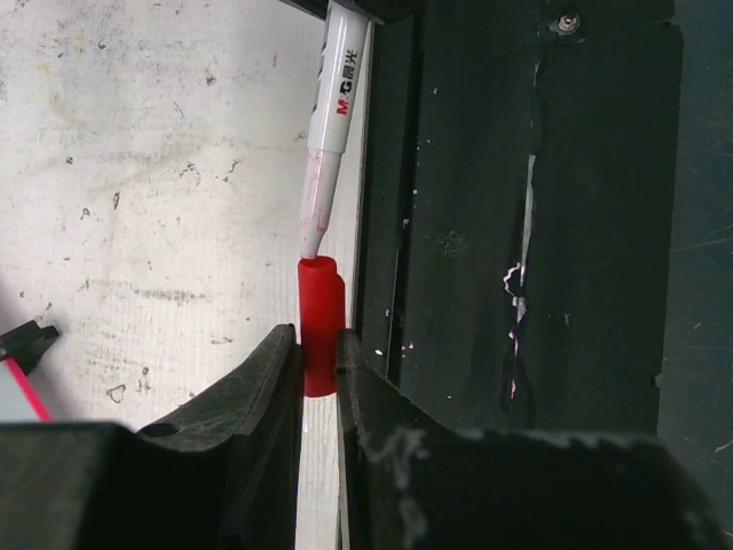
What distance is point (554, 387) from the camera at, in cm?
around 26.6 centimetres
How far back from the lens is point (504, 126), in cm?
around 27.6 centimetres
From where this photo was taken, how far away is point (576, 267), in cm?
around 26.7 centimetres
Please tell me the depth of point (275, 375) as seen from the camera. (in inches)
around 3.9 inches
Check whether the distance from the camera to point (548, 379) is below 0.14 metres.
nope
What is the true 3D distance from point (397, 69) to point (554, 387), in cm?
around 19.7 centimetres
